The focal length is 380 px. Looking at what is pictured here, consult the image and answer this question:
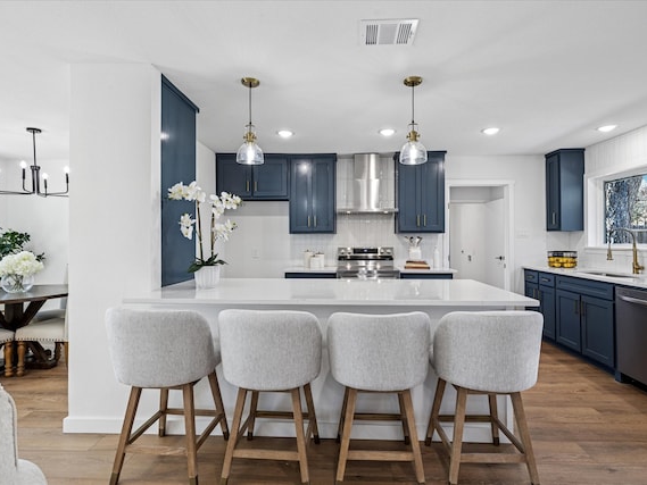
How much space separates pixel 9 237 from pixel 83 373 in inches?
143

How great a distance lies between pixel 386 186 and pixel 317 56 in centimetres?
265

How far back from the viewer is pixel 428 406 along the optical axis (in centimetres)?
224

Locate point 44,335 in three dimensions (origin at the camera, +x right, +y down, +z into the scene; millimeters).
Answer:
(-2522, 846, 3484)

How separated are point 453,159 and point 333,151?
1.59 meters

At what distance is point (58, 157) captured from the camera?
513cm

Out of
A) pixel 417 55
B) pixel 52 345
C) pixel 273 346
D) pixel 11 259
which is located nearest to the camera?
pixel 273 346

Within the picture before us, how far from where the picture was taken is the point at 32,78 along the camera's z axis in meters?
2.63

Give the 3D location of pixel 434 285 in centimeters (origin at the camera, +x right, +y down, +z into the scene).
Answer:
(76, 30, 255)

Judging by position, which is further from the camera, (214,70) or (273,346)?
(214,70)

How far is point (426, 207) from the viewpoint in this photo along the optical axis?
4659mm

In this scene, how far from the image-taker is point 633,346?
297cm

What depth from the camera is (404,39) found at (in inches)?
80.2

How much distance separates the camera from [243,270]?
506cm

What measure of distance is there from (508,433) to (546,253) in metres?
3.54

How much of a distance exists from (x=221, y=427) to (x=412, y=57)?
2504 millimetres

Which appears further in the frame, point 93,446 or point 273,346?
point 93,446

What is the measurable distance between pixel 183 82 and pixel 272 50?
81 centimetres

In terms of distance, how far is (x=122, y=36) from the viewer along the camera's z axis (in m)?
2.10

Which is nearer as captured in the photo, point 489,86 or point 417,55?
point 417,55

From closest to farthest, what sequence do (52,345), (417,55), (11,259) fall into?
(417,55)
(11,259)
(52,345)

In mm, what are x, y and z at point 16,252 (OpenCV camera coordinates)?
(-3875, 131, 4866)

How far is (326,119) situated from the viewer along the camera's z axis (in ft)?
11.3
